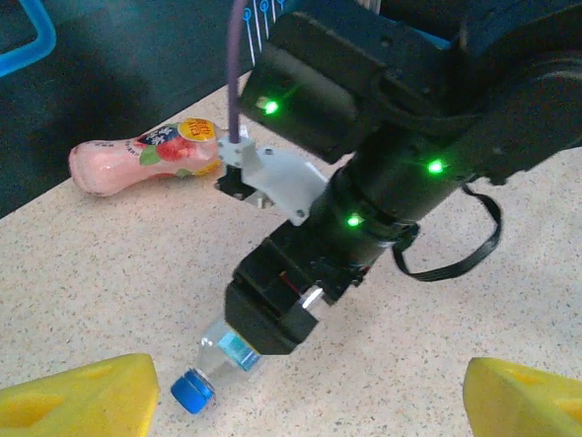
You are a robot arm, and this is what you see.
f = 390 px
Distance and direction, both horizontal and vertical, from the gripper's aim to the blue cap?
Answer: 91 mm left / 171 mm down
Forward gap along the tool axis between gripper tips and the blue cap?
Answer: 143 mm
Is the plastic bottle at (181, 150) left or right of the gripper, and by how much?
Answer: 149 mm left
How much farther forward along the gripper's pointing direction is the plastic bottle at (181, 150) than the fingertips?
Answer: 370 mm
